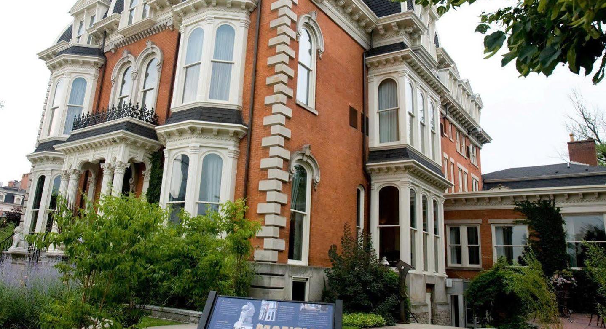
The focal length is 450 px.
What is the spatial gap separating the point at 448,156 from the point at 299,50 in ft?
61.2

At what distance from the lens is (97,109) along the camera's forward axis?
69.6 ft

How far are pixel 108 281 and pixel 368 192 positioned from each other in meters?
12.7

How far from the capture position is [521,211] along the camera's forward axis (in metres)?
21.1

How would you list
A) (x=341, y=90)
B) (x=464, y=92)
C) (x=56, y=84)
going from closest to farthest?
1. (x=341, y=90)
2. (x=56, y=84)
3. (x=464, y=92)

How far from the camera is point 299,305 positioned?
16.8 feet

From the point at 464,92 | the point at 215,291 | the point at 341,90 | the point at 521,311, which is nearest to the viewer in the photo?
the point at 215,291

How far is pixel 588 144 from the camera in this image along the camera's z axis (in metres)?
32.0

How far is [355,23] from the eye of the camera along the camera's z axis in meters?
19.3

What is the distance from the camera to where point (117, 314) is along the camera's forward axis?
744 cm

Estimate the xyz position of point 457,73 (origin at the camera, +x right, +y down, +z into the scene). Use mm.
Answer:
(12364, -7307, 35334)

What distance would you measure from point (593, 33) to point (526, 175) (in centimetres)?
3218

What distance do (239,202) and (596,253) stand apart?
8.37 metres

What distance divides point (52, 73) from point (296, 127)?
14729mm

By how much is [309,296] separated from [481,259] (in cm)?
1376

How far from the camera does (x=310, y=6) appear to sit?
16767 millimetres

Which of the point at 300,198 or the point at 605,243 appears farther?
the point at 605,243

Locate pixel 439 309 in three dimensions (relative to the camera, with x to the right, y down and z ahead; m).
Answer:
(5.89, 6.25, 19.20)

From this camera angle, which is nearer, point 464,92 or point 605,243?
point 605,243

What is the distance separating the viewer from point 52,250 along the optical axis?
1817cm

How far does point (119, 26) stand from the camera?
70.5 ft

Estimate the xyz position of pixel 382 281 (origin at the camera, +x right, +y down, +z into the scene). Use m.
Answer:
(2.56, 3.75, 14.38)

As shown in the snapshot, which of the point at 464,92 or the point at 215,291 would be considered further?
the point at 464,92
